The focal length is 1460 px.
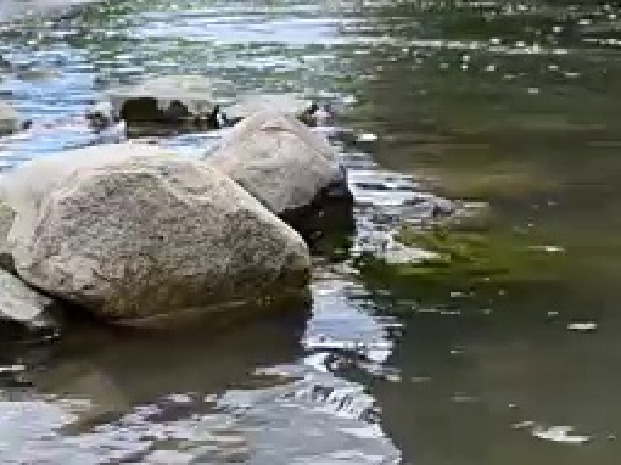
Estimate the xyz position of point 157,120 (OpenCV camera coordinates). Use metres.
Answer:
(-0.93, -0.68, 8.94)

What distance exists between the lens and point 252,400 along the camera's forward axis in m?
3.90

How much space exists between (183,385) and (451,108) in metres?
5.54

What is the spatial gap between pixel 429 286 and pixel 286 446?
150 cm

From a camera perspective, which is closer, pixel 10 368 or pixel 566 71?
pixel 10 368

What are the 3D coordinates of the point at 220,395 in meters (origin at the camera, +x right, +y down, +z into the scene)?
(-0.24, 0.44, 3.96)

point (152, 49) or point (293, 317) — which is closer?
point (293, 317)

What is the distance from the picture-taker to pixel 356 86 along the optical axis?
10694 mm

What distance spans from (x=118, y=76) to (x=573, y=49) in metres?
3.87

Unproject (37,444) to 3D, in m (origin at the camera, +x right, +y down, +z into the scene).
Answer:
(-0.67, 0.52, 3.65)

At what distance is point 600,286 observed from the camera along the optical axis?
15.6ft

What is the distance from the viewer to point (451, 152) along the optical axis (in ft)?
25.0

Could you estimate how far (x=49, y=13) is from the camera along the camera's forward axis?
21.9 m

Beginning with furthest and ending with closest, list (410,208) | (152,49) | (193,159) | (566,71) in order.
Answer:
(152,49)
(566,71)
(410,208)
(193,159)

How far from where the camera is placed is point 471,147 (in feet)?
25.3

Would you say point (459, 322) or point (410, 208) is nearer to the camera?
point (459, 322)

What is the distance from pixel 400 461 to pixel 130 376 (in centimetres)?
108

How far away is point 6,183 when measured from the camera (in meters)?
5.23

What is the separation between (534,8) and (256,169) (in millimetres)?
12752

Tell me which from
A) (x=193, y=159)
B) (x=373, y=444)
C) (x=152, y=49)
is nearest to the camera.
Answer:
(x=373, y=444)

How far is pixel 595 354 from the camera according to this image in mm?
4061

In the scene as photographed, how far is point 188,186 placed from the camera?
486 cm

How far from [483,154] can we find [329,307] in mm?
2876
